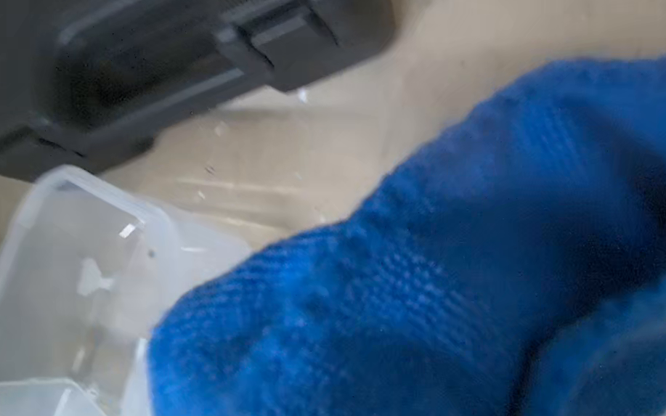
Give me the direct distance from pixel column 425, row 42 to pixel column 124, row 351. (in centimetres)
23.0 centimetres
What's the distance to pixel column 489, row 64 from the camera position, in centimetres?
22.4 centimetres
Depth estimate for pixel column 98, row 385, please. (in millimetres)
310 millimetres
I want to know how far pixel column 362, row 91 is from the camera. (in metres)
0.256 metres
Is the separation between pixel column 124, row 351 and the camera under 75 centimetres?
yes
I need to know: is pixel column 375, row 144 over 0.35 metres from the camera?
no
